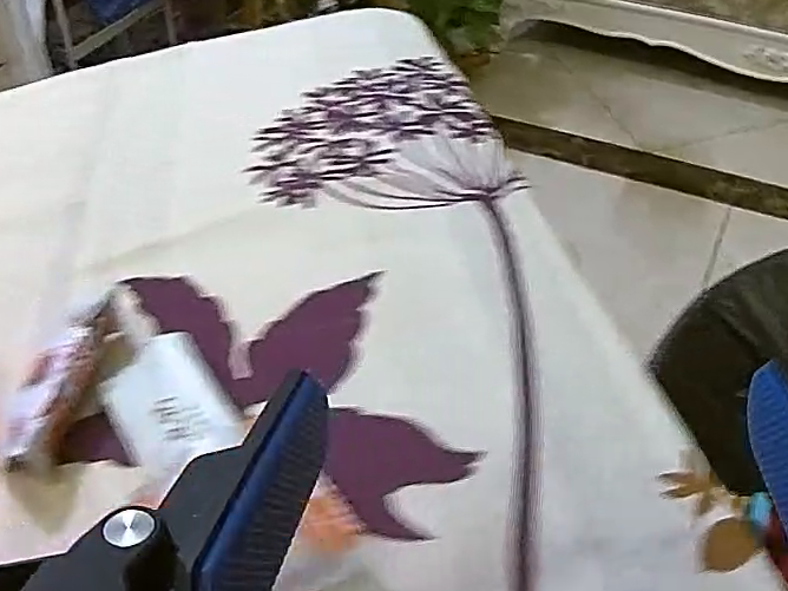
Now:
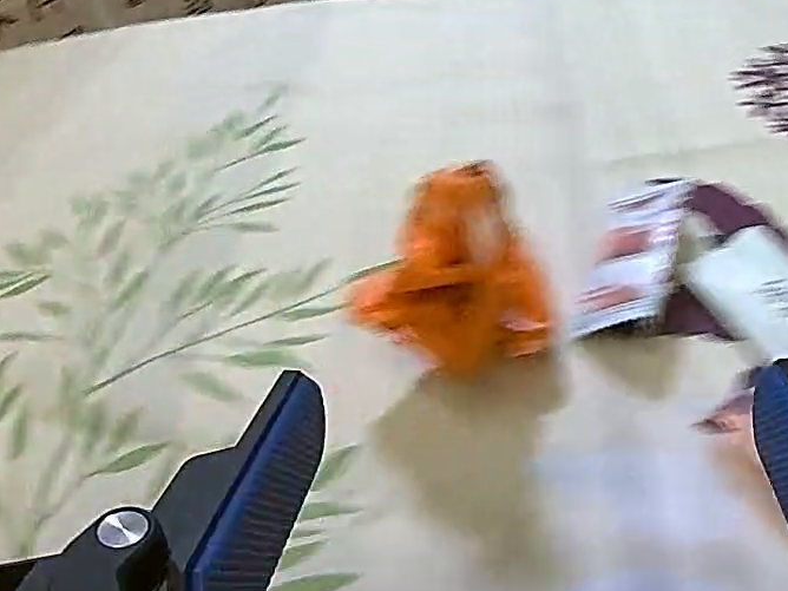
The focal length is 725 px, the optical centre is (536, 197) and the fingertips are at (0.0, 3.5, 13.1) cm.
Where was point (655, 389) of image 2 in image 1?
[55, 520]
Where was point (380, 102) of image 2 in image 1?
out of view
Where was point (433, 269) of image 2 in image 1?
out of view
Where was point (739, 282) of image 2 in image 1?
[140, 401]
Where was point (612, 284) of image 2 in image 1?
[18, 416]
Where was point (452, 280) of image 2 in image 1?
out of view
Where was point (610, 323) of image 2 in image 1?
[9, 457]
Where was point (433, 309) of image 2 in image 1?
out of view
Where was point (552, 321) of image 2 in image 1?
out of view
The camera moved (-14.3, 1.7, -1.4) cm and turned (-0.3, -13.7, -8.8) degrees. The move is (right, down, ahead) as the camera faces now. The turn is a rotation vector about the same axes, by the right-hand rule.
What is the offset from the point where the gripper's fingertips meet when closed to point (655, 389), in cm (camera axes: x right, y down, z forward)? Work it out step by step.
Match in image 1: (55, 520)
Lens distortion: too large to triangulate
Depth ≈ 20.1 cm
Right of the camera ≈ 3.4 cm
Down from the camera ≈ 5.5 cm
Offset = (right, down, depth) - fingertips = (3.4, 5.5, 20.1) - (0.0, 3.5, 13.1) = (3.4, 2.0, 7.0) cm
If I closed now, would that point be between the fingertips? no
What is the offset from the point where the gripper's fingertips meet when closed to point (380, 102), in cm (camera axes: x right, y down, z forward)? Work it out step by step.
Match in image 1: out of view, so can't triangulate
Depth ≈ 33.1 cm
Right of the camera ≈ -7.3 cm
Down from the camera ≈ -4.5 cm
Offset = (right, down, depth) - fingertips = (-7.3, -4.5, 33.1) - (0.0, 3.5, 13.1) = (-7.3, -8.0, 20.0) cm
If I closed now, would that point be between the fingertips? no
